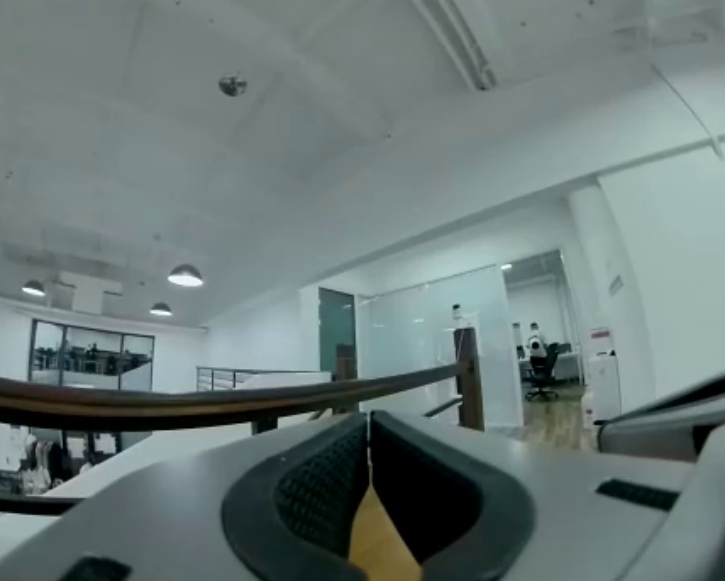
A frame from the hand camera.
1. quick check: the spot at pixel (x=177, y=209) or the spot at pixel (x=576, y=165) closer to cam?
The spot at pixel (x=576, y=165).
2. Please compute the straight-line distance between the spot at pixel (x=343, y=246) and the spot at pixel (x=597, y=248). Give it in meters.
2.91 metres.
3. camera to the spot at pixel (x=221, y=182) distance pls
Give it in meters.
3.01 metres.
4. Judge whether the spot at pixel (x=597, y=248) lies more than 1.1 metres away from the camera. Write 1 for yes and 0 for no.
1
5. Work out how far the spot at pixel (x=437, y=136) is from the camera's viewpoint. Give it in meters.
2.16 metres.
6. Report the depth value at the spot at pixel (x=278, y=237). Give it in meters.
3.56 metres.
